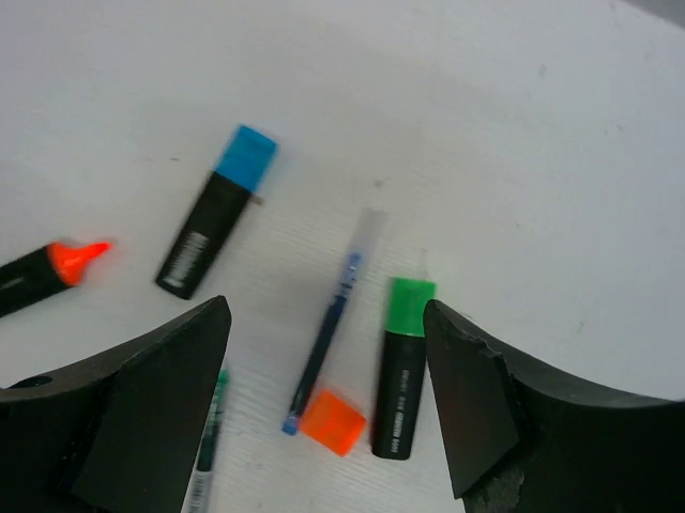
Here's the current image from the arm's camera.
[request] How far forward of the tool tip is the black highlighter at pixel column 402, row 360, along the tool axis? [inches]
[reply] About 1.1 inches along the axis.
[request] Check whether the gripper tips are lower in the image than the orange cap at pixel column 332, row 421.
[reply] No.
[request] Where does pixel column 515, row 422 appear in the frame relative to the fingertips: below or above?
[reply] Pixel column 515, row 422 appears below the fingertips in the frame.
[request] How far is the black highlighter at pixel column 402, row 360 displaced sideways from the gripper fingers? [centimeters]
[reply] Around 4.1 centimeters right.
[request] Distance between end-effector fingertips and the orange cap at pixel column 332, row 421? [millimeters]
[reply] The gap is 120 millimeters.
